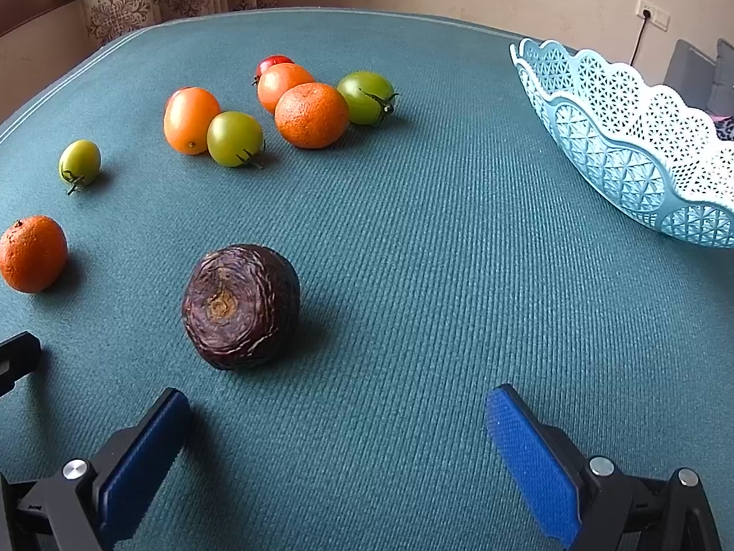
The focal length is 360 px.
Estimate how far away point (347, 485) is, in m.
0.10
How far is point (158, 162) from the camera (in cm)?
18.4
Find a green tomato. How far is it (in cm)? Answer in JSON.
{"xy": [369, 94], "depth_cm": 18.0}
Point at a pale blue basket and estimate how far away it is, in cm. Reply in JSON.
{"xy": [581, 92], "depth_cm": 20.9}
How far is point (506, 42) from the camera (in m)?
0.35
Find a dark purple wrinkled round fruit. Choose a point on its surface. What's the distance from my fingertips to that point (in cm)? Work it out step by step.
Where the fingertips would meet: pixel (340, 388), depth ≈ 12.9 cm
Dark purple wrinkled round fruit: pixel (242, 294), depth ≈ 10.6 cm
Forward = object depth − fingertip depth = 10.6 − 12.9 = -2.3 cm
Right of the fingertips ≈ -3.0 cm
Down from the fingertips ≈ -3.5 cm
Distance = √(forward² + right² + down²) = √((-2.3)² + (-3.0)² + (-3.5)²) = 5.2 cm
